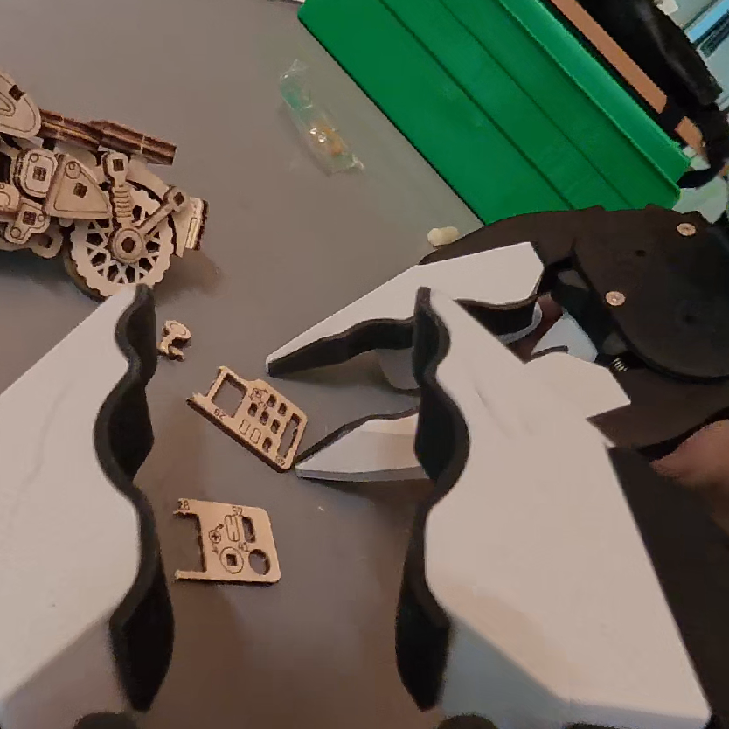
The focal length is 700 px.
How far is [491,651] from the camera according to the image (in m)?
0.069

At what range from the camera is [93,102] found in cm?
26.7

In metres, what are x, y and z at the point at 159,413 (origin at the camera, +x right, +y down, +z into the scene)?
(-0.060, 0.014, 0.198)

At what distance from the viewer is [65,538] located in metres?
0.076

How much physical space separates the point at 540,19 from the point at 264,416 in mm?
524

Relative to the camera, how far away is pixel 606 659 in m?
0.070

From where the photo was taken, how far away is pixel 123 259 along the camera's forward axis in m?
0.201

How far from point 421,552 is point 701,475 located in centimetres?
26.4

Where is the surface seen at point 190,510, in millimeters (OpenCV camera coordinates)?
(-47, 38, 181)

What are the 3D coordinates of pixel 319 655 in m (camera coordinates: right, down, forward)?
(-0.013, 0.077, 0.187)

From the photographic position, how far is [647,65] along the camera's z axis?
156.8cm

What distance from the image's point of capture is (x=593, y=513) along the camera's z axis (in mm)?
86

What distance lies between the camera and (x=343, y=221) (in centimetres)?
35.4

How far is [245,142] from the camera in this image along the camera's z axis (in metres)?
0.333
